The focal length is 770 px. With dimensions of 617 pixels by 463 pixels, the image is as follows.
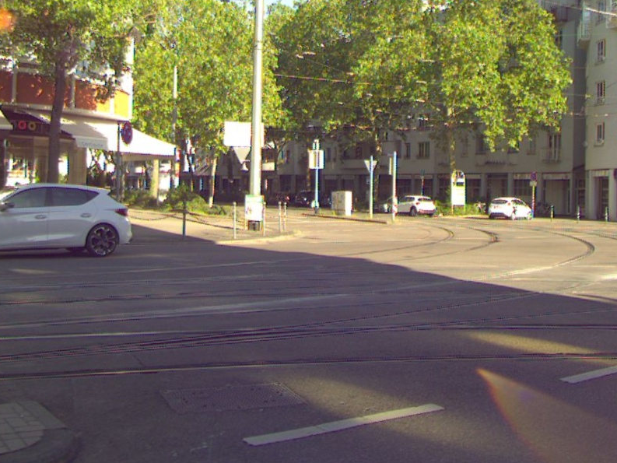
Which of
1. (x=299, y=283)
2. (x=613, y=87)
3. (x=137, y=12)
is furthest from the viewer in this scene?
(x=613, y=87)

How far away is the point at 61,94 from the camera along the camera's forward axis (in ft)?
92.7

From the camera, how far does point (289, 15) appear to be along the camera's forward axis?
224 feet

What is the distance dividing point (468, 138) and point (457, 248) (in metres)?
56.2

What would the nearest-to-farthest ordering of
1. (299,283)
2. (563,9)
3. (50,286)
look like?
(50,286)
(299,283)
(563,9)

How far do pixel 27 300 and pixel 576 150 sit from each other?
6183 cm

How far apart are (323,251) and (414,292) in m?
6.34

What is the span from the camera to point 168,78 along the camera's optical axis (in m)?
48.9

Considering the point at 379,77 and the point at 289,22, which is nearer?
the point at 379,77

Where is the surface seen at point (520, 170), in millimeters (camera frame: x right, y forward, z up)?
(18219, 68677, 5214)

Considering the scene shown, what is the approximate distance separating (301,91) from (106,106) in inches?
1586

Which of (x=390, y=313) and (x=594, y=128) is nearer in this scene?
(x=390, y=313)

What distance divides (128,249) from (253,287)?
5.98 meters

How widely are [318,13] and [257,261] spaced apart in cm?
5537

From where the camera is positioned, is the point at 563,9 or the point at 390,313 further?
the point at 563,9

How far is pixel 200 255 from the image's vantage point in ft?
49.3

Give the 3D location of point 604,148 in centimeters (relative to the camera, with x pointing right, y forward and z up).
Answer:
(1990, 5398, 553)

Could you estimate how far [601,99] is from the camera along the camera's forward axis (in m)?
54.3

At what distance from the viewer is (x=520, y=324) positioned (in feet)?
27.9

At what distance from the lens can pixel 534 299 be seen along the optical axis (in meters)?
10.4

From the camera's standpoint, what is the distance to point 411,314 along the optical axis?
8.80 metres

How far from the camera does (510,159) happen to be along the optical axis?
69299mm

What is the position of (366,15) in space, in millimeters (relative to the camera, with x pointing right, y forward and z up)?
(4403, 58668, 15950)
